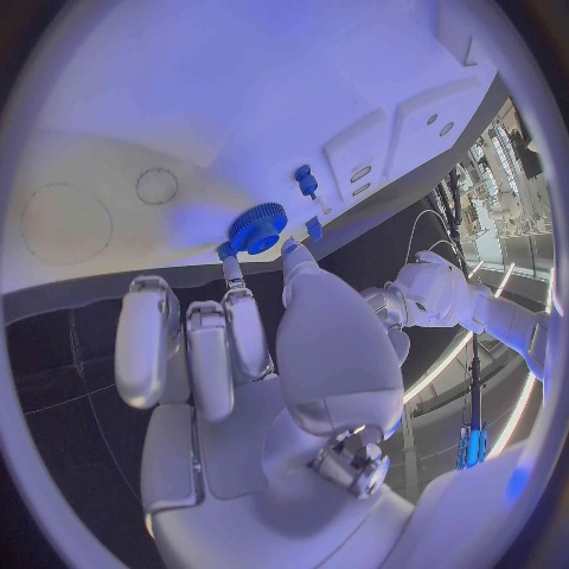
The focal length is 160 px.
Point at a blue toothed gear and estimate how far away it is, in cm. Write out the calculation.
Pixel: (255, 230)
Endpoints: (230, 243), (285, 216)
Size in the image = √((285 - 230)² + (243 - 216)²) = 61 px
Real size ≈ 5.7 cm
Depth = focal length × real size / size in the image = 160 × 5.7 / 61 = 15.0 cm
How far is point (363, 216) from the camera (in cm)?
33.0
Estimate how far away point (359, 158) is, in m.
0.112
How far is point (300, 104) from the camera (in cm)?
6.2
